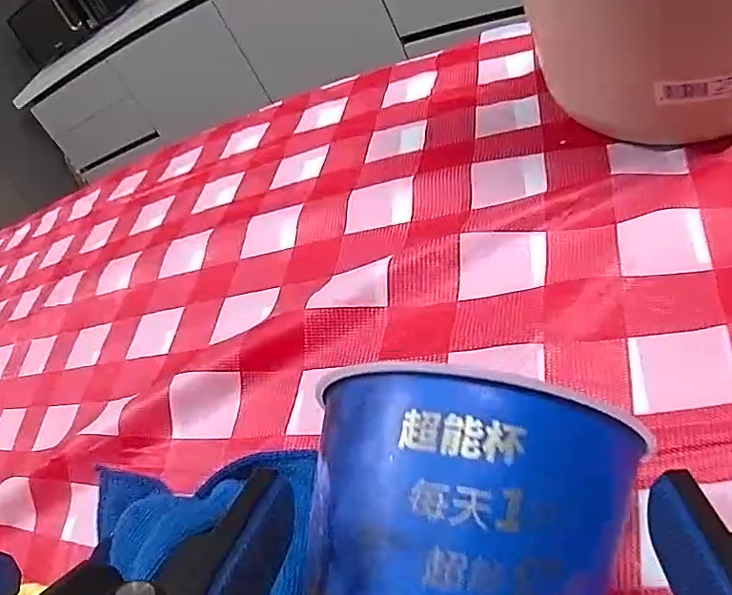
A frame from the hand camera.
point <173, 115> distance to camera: 172.1 cm.
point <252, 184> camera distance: 35.2 cm.
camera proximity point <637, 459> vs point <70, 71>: Point <637, 459>.
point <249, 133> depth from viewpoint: 40.3 cm.
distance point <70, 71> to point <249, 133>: 164.2 cm.
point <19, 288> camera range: 44.1 cm.
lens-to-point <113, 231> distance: 40.8 cm.
